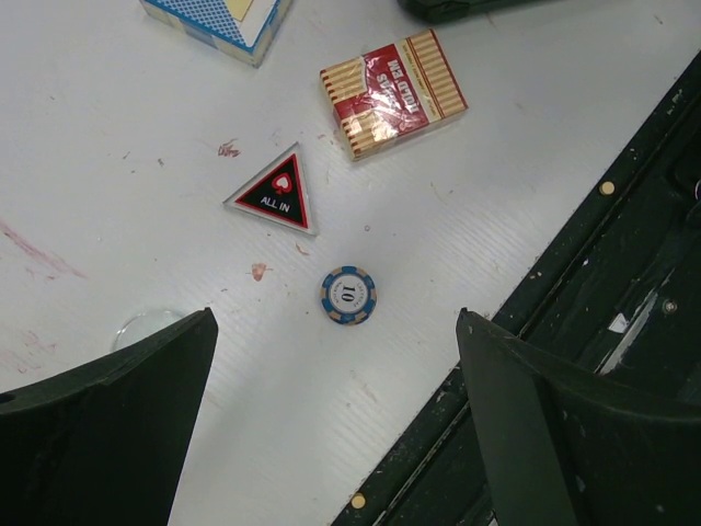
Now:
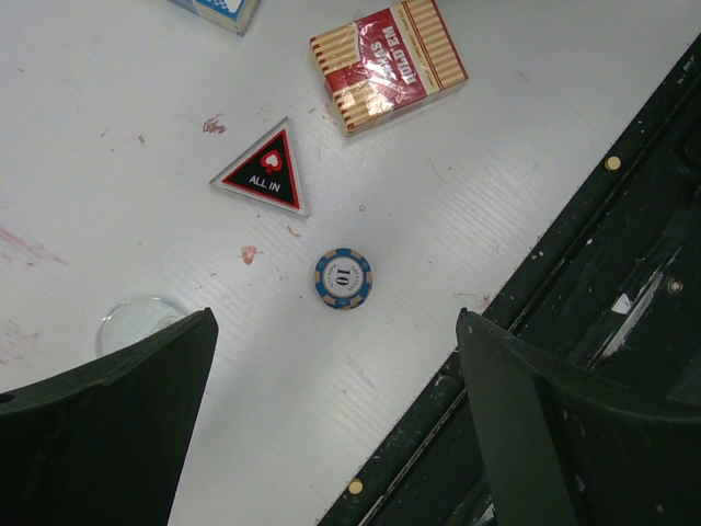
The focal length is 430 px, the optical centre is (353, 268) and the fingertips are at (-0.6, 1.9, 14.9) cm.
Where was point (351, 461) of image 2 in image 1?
[353, 475]
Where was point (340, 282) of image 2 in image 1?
[346, 299]
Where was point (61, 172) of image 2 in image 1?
[84, 191]
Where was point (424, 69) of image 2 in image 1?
[426, 99]
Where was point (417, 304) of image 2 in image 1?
[420, 320]
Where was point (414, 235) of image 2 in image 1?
[417, 254]
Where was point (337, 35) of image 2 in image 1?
[346, 68]
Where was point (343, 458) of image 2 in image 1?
[346, 472]
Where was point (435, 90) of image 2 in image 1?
[437, 118]
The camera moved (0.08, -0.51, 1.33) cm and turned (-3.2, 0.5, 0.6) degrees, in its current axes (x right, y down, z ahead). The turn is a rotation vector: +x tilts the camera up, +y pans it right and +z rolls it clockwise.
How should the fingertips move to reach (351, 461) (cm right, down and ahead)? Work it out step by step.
In image 1: (353, 475)
Lens distortion: small
Without the rotation = (353, 475) rotated by (3.2, -0.5, -0.6) degrees = (351, 446)
Parallax in y = 446 − 461 = -15 px
Pixels from centre = 446 − 268 = 178 px
Depth = (focal length × move down − pixels from centre × move ahead) / parallax = (430 × (-0.51) − 178 × 1.33) / (-15) = (-219.3 − 236.74) / (-15) = -456.04 / (-15) = 30.4 cm
Right of the camera ≈ -0.2 cm
Down from the camera ≈ 13.8 cm
Offset = (right, down, depth) − fingertips = (-0.2, 13.8, 30.4) − (-0.6, 1.9, 14.9) = (0.4, 11.9, 15.5) cm
Between the fingers? no
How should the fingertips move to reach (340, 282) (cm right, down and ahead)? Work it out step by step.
In image 1: (346, 299)
Lens distortion: small
Without the rotation = (346, 299) rotated by (3.2, -0.5, -0.6) degrees = (342, 275)
Parallax in y = 275 − 282 = -7 px, too small to triangulate
Estimated depth ≈ 29.9 cm
Right of the camera = (x − centre x) × depth / focal length = (340 − 353) × 29.9 / 430 = -0.9 cm
Down from the camera = (y − centre y) × depth / focal length = (282 − 268) × 29.9 / 430 = 1.0 cm
Offset = (right, down, depth) − fingertips = (-0.9, 1.0, 29.9) − (-0.6, 1.9, 14.9) = (-0.3, -0.9, 15.0) cm
Between the fingers? no
